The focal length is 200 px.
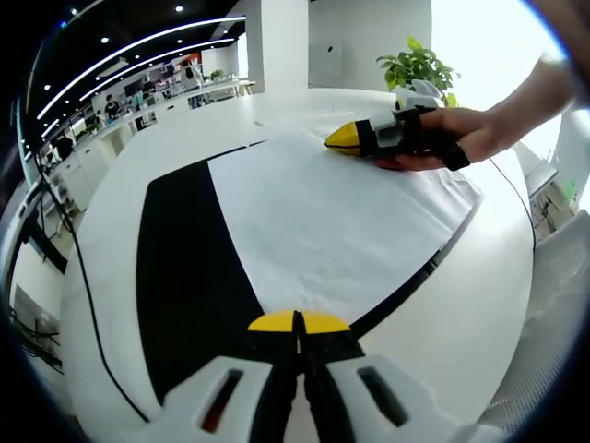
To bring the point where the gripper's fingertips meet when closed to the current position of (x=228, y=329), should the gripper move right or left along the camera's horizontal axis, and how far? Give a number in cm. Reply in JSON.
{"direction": "left", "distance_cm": 5.1}

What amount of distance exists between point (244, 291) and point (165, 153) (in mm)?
383

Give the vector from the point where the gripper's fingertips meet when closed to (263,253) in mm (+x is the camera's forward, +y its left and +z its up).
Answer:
(42, 32, 32)

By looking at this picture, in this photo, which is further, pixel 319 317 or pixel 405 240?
pixel 405 240

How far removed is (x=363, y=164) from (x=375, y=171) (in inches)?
0.77

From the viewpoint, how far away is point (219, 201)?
0.21 m

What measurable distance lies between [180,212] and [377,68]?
3.00 meters

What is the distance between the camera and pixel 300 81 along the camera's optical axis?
2410 millimetres

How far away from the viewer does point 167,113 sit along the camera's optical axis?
4.963 feet

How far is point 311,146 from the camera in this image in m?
0.29

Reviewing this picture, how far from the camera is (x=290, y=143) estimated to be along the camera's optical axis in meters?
0.30

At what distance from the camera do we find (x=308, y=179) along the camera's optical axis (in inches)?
8.97

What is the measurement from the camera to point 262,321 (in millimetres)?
93

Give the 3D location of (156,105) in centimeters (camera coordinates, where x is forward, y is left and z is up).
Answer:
(157.3, 171.8, 141.1)

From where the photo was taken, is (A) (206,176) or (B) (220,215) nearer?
(B) (220,215)

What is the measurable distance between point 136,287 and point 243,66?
6.57m

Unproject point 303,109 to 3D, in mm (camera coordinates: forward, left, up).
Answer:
(510, -19, 334)

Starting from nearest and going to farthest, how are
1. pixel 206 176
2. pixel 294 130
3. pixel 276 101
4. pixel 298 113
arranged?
pixel 206 176
pixel 294 130
pixel 298 113
pixel 276 101

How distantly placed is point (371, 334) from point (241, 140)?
0.36 m

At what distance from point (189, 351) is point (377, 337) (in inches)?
5.16

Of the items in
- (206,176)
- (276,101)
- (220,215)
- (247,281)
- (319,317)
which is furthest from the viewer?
(276,101)

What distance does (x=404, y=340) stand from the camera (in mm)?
103

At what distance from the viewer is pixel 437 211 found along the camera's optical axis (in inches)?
7.03

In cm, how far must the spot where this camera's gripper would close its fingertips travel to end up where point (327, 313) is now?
1.8

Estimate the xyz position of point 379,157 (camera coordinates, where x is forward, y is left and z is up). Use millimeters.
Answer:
(229, -108, 84)

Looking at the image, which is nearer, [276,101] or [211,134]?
[211,134]

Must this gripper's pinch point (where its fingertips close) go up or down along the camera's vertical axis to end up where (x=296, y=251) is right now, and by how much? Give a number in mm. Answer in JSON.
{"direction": "up", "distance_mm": 34}
